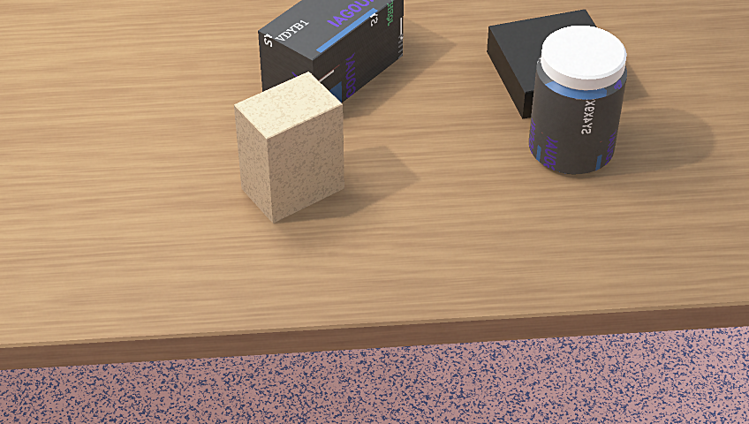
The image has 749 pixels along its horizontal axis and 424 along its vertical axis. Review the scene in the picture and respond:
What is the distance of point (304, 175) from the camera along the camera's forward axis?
3.646 ft

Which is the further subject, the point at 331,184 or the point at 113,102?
the point at 113,102

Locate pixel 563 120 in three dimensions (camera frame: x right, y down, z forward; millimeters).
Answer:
(150, -73, 1119)

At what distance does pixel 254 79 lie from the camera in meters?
1.250

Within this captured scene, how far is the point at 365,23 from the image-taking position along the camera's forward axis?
1195 mm

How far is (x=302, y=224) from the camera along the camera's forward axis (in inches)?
44.27

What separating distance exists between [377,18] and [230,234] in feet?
0.775

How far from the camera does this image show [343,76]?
1207mm

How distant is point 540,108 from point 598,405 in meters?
0.717

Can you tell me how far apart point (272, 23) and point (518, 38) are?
0.219 m

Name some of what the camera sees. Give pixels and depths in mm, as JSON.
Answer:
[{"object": "jar", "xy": [578, 99], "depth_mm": 1100}]

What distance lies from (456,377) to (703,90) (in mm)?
656

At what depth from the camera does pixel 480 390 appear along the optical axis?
5.802ft

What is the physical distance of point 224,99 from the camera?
1.231 meters

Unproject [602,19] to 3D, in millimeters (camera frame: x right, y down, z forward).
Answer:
(213, -179, 1310)

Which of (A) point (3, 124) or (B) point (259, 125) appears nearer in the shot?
(B) point (259, 125)

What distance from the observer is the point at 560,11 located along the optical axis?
1.319m
